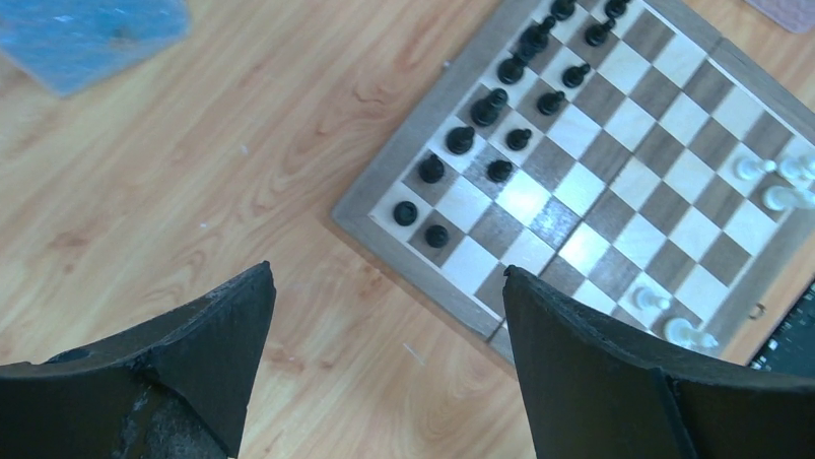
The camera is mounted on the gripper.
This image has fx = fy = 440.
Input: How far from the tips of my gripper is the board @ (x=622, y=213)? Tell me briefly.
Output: 0.238 m from the fingertips.
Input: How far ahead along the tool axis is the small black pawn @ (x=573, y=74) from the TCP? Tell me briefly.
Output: Roughly 0.195 m.
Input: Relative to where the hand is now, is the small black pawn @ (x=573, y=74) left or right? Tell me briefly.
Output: Right!
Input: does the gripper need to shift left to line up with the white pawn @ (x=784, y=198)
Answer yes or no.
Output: no
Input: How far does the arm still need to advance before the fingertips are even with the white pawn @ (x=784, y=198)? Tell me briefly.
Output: Approx. 0.137 m.
